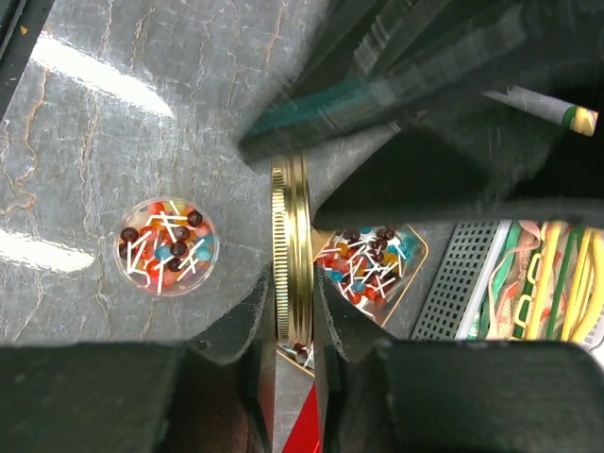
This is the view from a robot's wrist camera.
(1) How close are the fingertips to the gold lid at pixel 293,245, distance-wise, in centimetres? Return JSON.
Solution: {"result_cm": 3.4}
